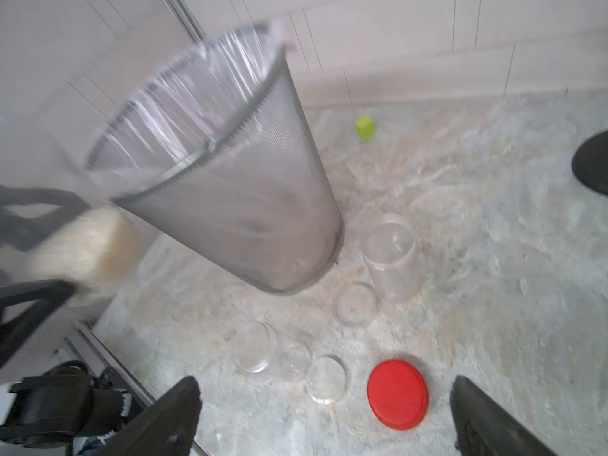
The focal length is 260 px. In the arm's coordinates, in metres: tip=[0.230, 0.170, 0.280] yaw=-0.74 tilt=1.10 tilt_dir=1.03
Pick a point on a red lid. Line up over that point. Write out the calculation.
Red lid: pixel (396, 385)
Going straight down, the gripper lands at: (402, 416)
Offset right in the image: about -0.002 m
Offset up in the image: about 0.028 m
Image right, in the arm's axes = (cos(yaw), sin(yaw)) = (cos(-0.74), sin(-0.74)) = (0.738, -0.674)
Image up, in the arm's axes = (-sin(yaw), cos(yaw)) = (0.674, 0.738)
Move = offset right * image right + offset up * image up = -0.002 * (0.738, -0.674) + 0.028 * (0.674, 0.738) = (0.017, 0.022) m
New position = tip + move = (0.230, 0.170) + (0.017, 0.022) = (0.247, 0.192) m
Distance to move = sqrt(0.017^2 + 0.022^2) = 0.028 m
Lined up before moving (within 0.02 m)? 0.028 >= 0.02, so no
